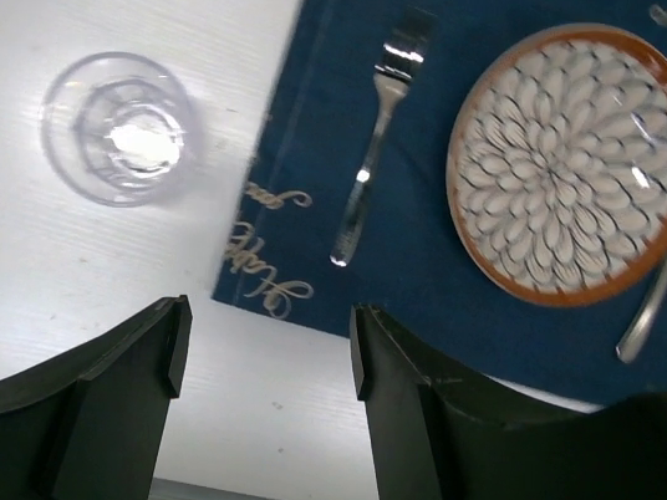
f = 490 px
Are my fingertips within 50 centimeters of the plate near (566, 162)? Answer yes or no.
Yes.
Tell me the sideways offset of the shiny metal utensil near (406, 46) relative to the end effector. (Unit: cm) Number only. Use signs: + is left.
-9.4
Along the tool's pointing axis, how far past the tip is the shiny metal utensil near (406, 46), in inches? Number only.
10.7
